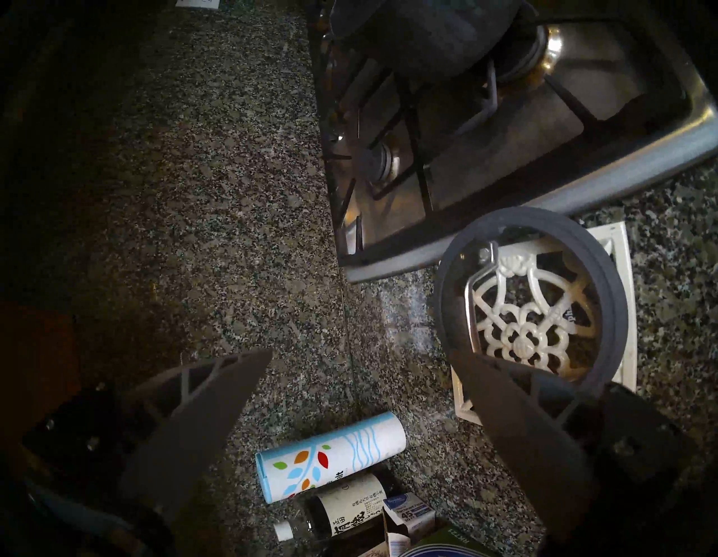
does the spot at pixel (413, 392) exceed 70 cm in distance from the camera
Yes or no?
Answer: No
Judge whether the spot at pixel (365, 482) lies more than 61 cm away from the camera. Yes or no?
Answer: No
How far away from the viewer does the spot at pixel (323, 366) sit?
Answer: 50.6 cm
the spot at pixel (246, 237) further from lens than the spot at pixel (485, 27)
Yes or no?
Answer: Yes
How far does the spot at pixel (397, 20) lie from the point of view of this shot?
Answer: 14.5 cm
depth from camera for the spot at pixel (133, 334)
Answer: 37.3 cm
